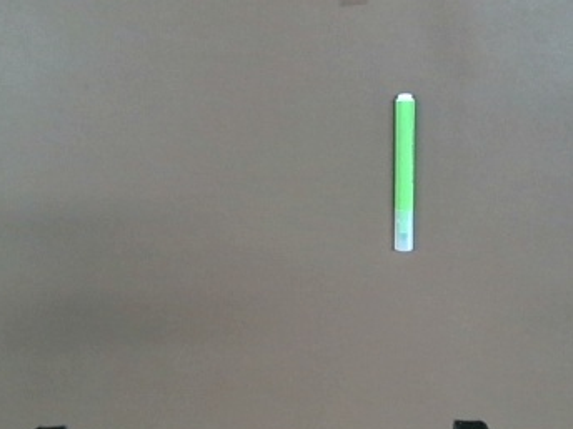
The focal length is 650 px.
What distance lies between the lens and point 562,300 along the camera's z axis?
557 mm

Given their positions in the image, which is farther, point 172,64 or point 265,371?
point 265,371

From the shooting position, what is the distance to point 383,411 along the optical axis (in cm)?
58.2

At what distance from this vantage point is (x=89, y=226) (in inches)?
22.20

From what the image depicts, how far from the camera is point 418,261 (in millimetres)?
557

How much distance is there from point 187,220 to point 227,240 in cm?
3.8

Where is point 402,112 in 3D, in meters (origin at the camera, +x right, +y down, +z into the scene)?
(0.096, -0.085, 0.530)

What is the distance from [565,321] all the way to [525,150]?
156 mm

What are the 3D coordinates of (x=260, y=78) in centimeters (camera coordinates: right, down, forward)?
(-2.1, -11.3, 53.6)

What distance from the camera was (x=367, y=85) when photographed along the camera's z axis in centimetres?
53.4

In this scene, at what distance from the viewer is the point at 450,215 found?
0.549 m

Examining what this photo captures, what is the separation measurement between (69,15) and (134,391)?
1.088ft

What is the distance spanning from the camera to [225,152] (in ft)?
1.798

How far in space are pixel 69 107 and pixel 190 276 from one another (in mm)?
178

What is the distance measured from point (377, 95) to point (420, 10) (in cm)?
7.7

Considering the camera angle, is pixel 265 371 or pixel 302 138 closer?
pixel 302 138

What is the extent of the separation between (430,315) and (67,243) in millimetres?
322

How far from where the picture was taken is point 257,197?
0.553m

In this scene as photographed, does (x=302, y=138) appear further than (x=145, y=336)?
No

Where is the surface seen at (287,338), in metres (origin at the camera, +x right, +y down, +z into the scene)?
(0.001, 0.109, 0.574)

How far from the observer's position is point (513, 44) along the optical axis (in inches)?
20.57
